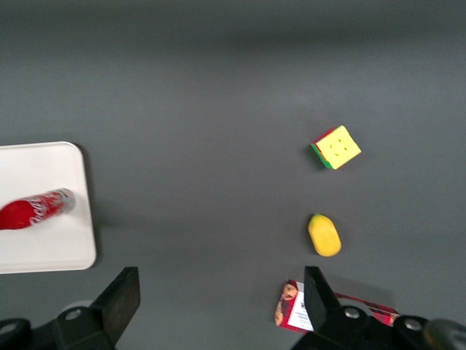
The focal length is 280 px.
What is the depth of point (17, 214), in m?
0.454
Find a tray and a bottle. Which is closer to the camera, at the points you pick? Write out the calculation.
Tray: pixel (60, 243), depth: about 58.9 cm
Bottle: pixel (23, 213), depth: about 45.9 cm
Compare the depths: 45.9 < 58.9
Closer: bottle
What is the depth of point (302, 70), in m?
0.535
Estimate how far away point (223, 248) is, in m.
0.579
